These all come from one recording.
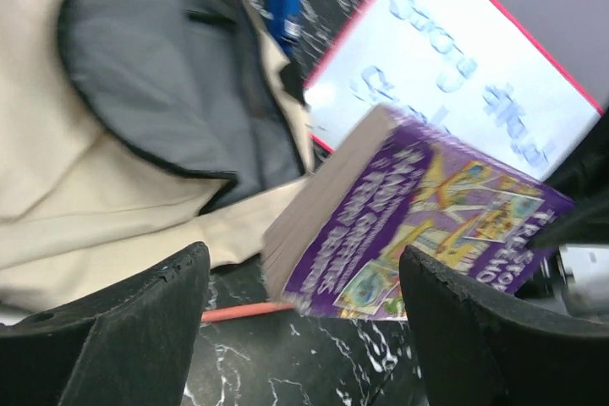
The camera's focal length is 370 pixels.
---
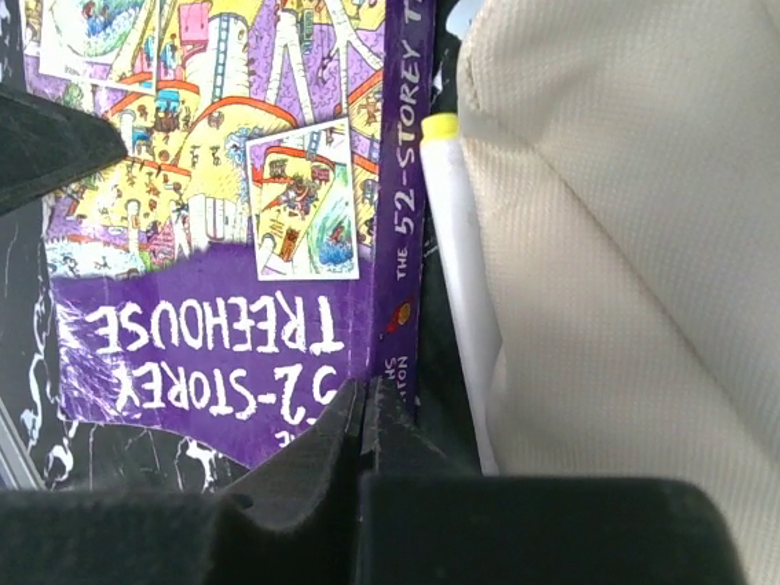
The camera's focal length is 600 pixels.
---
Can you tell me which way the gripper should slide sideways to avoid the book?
right

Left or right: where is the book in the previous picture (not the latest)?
right

